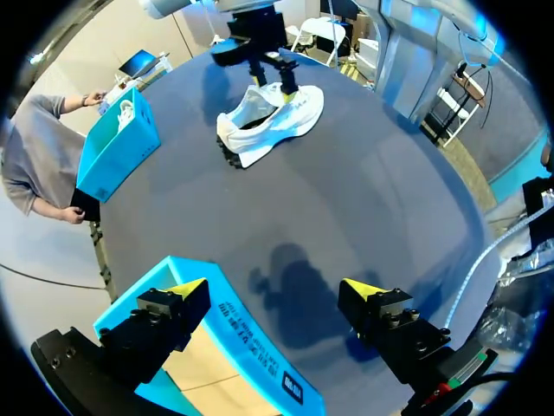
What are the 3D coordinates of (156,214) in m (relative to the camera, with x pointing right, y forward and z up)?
(-0.293, 0.382, -0.006)

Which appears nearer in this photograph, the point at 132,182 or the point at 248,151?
the point at 248,151

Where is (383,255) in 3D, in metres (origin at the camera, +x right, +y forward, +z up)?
(0.205, 0.300, -0.082)

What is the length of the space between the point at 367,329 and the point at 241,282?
0.914 ft

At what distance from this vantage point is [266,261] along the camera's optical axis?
1.059ft

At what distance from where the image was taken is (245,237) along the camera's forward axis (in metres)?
0.341

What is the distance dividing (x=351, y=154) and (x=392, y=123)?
0.197 m

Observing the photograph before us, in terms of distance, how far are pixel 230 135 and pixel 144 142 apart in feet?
1.057

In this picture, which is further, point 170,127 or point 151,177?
point 170,127

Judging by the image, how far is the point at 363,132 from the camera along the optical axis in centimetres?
38.8

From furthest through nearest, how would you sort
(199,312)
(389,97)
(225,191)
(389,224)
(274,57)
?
(389,97) → (225,191) → (389,224) → (274,57) → (199,312)

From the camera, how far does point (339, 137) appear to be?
1.277 feet

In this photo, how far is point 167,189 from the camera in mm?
400

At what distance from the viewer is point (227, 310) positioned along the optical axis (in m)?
0.234

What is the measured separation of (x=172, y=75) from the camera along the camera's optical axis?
2.122 feet

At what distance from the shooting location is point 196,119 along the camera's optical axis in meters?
0.470

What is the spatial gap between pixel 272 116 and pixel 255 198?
0.545 feet

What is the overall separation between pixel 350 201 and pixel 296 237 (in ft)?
0.419

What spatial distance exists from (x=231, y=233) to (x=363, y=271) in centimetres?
26.1

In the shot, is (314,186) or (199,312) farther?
(314,186)

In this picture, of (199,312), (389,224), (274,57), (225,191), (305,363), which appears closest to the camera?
(199,312)

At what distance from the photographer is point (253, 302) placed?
301mm

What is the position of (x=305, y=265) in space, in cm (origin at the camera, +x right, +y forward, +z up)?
(5.3, 31.2, -9.5)
